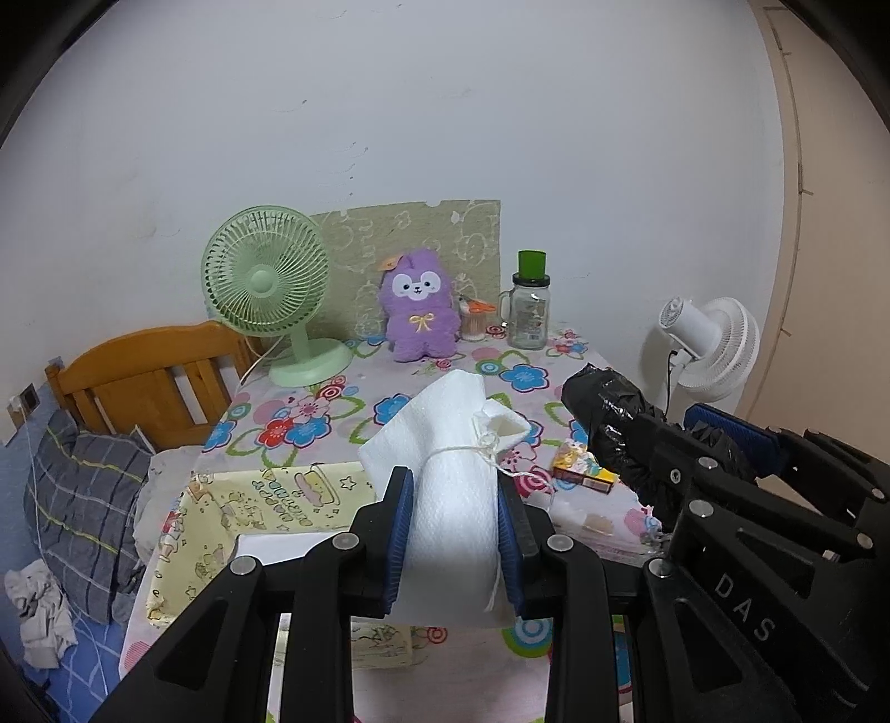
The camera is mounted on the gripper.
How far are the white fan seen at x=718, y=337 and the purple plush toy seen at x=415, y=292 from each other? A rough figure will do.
about 731mm
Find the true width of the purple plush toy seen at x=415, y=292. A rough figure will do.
about 126mm
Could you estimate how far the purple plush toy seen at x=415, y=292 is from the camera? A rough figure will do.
about 619mm
